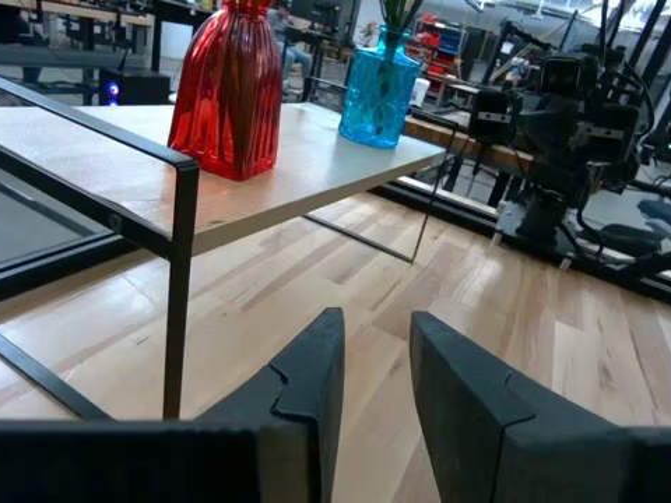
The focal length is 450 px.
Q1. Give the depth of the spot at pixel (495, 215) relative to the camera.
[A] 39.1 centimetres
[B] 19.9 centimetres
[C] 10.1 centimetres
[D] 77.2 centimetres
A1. D

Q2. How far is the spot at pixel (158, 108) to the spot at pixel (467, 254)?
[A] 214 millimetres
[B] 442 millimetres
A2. B

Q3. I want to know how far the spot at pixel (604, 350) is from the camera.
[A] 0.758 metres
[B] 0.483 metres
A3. B

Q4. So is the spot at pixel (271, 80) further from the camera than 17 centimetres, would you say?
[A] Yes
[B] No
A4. A

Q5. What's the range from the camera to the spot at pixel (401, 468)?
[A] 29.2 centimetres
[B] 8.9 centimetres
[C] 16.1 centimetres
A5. A

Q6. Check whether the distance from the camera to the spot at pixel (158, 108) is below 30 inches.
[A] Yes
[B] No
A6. A

